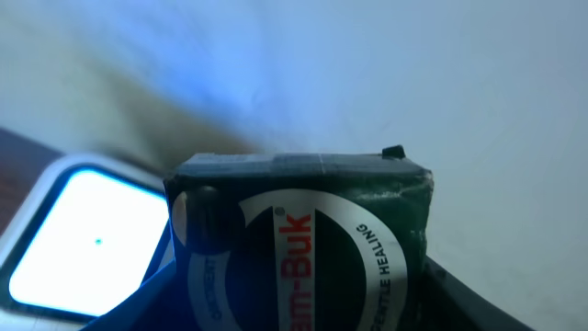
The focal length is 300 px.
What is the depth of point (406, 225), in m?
0.066
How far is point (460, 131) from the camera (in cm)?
21.0
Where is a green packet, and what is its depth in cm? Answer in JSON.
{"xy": [299, 225], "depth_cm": 6.6}
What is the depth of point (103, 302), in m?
0.172
